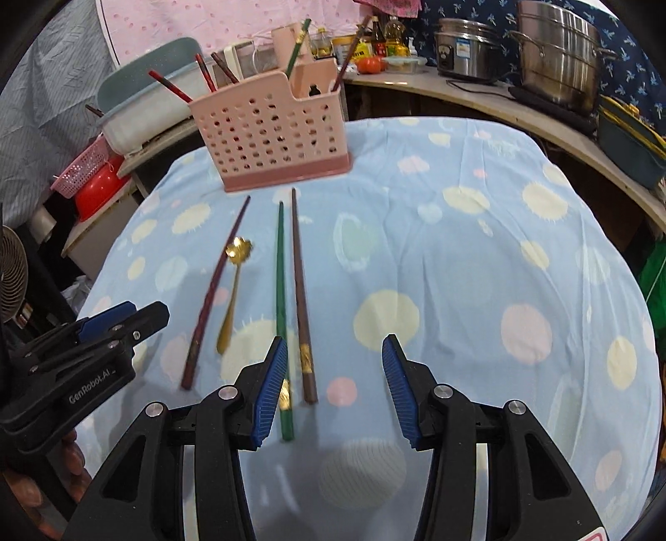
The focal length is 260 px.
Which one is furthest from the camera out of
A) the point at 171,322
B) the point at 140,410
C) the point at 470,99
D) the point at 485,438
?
the point at 470,99

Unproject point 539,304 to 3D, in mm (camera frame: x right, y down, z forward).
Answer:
(159, 19, 154)

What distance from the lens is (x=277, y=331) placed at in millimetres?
183

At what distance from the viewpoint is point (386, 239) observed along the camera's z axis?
0.729 ft

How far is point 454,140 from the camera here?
30.8cm

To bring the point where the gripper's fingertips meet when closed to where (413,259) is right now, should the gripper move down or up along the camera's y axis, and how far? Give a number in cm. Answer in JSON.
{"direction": "up", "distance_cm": 5.3}

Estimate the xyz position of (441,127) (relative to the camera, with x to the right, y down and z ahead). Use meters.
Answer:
(0.173, -0.248, 0.340)

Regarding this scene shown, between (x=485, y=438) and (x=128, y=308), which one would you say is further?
(x=128, y=308)

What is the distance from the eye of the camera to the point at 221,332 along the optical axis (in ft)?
0.619

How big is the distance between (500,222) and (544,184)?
0.414 feet

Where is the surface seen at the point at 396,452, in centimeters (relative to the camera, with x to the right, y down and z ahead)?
(3.5, 9.8, 12.1)

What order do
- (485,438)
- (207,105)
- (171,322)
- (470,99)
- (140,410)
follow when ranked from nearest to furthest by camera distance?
(485,438), (140,410), (171,322), (207,105), (470,99)

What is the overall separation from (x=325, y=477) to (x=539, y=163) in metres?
0.428

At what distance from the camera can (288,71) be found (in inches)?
9.20

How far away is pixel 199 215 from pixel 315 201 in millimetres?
165

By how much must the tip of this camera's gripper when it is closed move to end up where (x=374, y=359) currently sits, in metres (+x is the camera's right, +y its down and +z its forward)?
(0.024, 0.015, 0.031)

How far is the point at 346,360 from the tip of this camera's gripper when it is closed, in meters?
0.039

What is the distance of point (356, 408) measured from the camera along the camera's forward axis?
0.469ft

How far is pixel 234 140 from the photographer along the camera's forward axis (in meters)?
0.271

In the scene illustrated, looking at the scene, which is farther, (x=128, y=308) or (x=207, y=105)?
(x=207, y=105)

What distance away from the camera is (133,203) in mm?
577

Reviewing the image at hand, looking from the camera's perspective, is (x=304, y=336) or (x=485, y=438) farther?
(x=304, y=336)

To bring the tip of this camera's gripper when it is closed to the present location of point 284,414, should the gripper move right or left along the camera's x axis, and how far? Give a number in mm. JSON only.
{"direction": "left", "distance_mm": 32}

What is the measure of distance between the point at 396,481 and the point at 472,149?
0.382 metres

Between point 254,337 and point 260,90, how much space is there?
0.251 meters

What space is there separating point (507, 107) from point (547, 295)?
0.570m

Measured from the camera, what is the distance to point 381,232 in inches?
8.98
